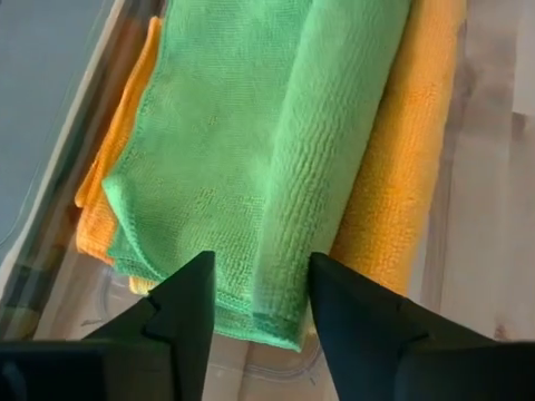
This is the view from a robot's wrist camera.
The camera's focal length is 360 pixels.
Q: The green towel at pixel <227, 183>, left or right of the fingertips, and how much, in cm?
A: 1.1 centimeters to the left, more or less.
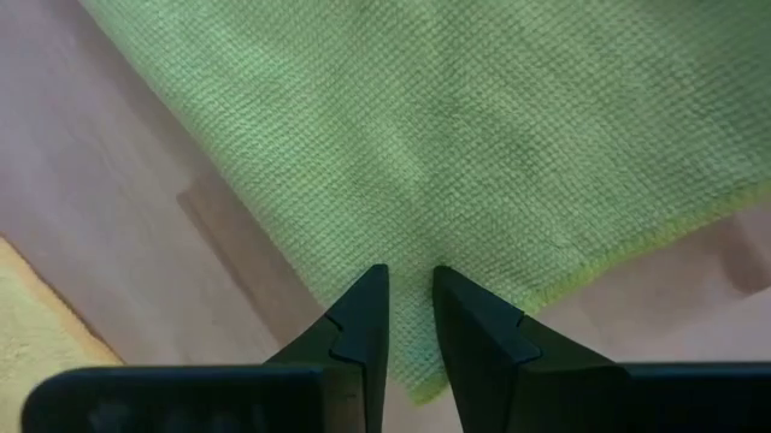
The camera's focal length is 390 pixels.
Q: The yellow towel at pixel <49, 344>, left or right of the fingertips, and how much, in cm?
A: 13.5 centimeters to the left, more or less.
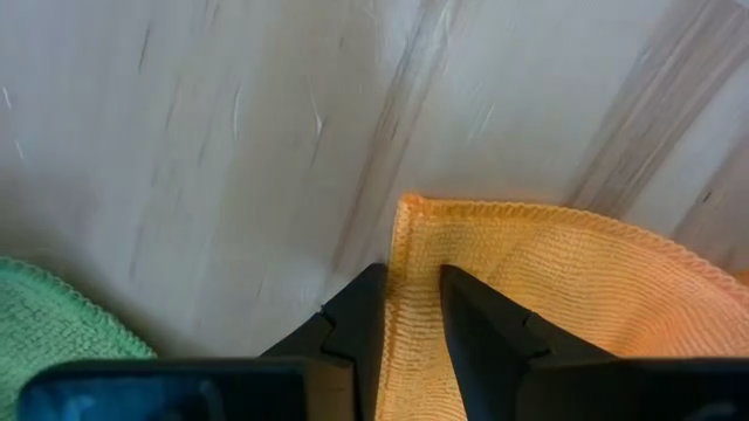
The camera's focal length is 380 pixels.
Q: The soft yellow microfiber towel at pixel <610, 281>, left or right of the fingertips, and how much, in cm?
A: 5.5 centimeters to the right, more or less.
